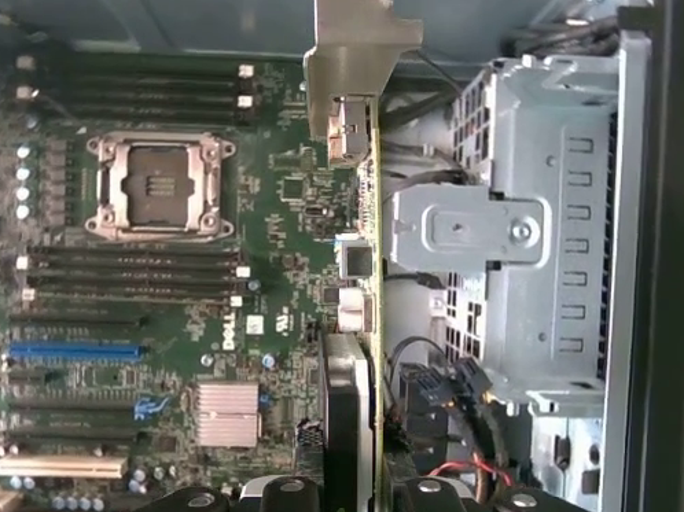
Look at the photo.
Question: How far is point column 676, row 106 from me, looking through this camera? A rough figure will do.
Answer: 24cm

Question: How much distance separates the camera from point column 55, row 213? A rough figure will do.
Answer: 37cm

Question: What's the z-distance of point column 427, row 450 from the camera? A rough figure will do.
Answer: 31cm

Question: Identify whichever of point column 109, row 155 and point column 530, row 202 lies farther from the camera.
Answer: point column 109, row 155

Question: How far from the camera would you say point column 169, row 198 is? A rough figure will do.
Answer: 38cm

Question: Distance from point column 530, row 202 to point column 55, row 213? A rough figure will do.
Answer: 31cm

